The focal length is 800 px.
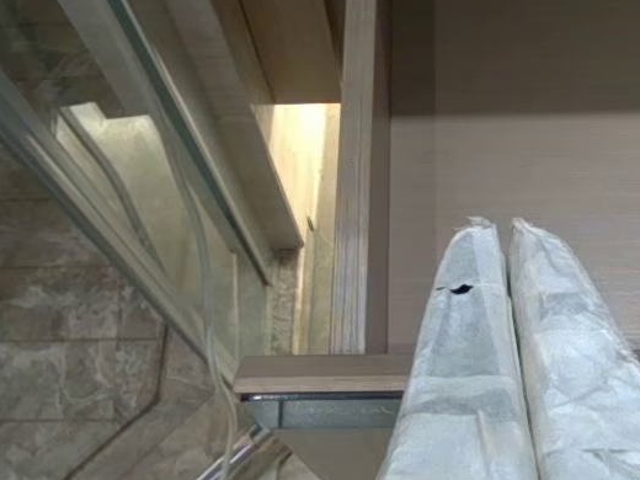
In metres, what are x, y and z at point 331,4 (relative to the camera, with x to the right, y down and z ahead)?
(0.010, -0.163, 0.572)

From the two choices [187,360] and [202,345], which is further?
[187,360]

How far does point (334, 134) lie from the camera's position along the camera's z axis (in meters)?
0.89

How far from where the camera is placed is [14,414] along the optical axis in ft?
2.52

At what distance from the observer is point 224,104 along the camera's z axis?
1.948ft

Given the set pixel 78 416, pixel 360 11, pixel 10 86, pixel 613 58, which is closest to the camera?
pixel 10 86

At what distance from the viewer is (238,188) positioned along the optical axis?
66.2 cm

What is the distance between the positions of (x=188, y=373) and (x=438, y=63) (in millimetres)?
373

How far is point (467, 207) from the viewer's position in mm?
542

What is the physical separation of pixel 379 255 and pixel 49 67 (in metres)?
0.20

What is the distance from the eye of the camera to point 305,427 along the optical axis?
309 millimetres

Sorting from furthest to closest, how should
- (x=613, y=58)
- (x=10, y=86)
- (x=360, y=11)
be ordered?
(x=613, y=58) > (x=360, y=11) > (x=10, y=86)

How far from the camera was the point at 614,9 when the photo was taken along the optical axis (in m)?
0.60

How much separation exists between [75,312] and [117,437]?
0.461 feet

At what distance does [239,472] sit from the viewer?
705 millimetres

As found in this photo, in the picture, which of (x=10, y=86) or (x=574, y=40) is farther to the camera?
(x=574, y=40)

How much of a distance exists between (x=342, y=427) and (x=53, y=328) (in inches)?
22.20

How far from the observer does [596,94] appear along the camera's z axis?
56.9 centimetres

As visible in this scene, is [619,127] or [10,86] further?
[619,127]

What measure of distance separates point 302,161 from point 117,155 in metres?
0.35

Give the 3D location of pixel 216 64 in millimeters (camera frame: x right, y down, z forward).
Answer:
(-68, -115, 554)

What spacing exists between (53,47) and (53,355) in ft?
1.59

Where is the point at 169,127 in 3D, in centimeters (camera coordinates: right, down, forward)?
(-9.2, -6.8, 51.6)
